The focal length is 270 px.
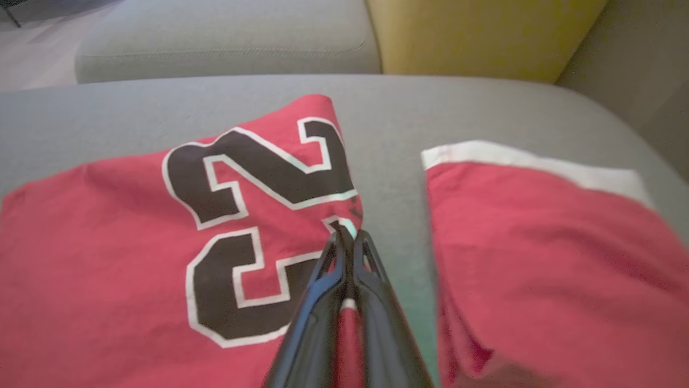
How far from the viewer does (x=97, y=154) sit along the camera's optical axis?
0.217 meters

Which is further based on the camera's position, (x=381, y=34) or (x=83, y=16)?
(x=83, y=16)

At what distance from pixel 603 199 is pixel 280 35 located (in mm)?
488

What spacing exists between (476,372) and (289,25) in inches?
21.35

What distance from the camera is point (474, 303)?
12.9 centimetres

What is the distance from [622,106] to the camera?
14.42 inches

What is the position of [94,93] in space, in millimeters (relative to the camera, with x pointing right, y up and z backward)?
(-279, 137, -283)

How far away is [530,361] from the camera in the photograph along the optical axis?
110 mm

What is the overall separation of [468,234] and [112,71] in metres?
0.594

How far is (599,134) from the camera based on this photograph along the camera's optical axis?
284 mm

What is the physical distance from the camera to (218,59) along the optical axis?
17.00 inches

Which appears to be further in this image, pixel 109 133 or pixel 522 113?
pixel 522 113

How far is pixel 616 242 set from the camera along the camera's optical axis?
0.139 metres

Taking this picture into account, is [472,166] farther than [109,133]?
No

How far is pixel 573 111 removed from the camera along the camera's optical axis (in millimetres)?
314

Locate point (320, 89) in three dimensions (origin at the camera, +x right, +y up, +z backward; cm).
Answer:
(-2.7, 13.8, -29.0)

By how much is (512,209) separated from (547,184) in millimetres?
34

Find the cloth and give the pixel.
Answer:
(108, 243)
